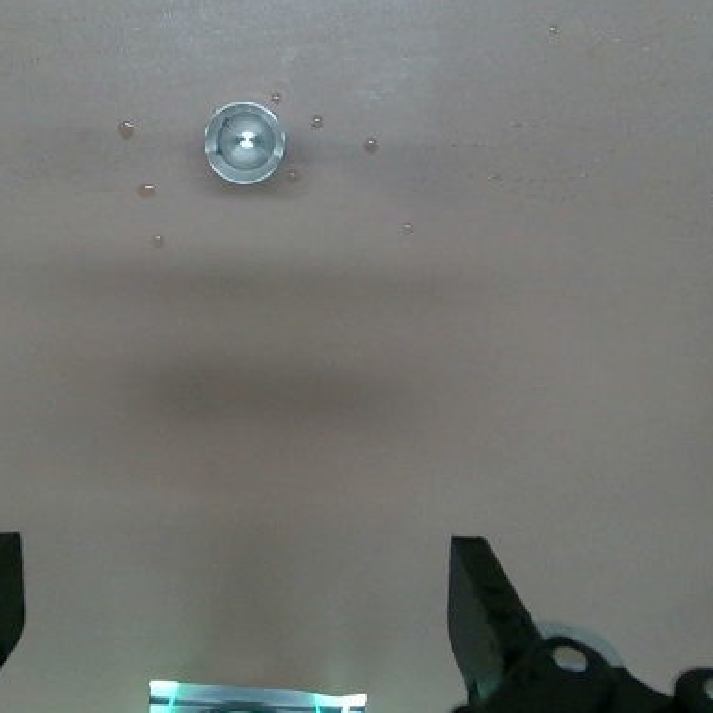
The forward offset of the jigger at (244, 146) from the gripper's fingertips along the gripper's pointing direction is 11.5 in.
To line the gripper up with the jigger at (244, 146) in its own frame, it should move 0.6 in to the left and 4.6 in up.
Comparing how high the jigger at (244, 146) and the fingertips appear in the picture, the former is higher.
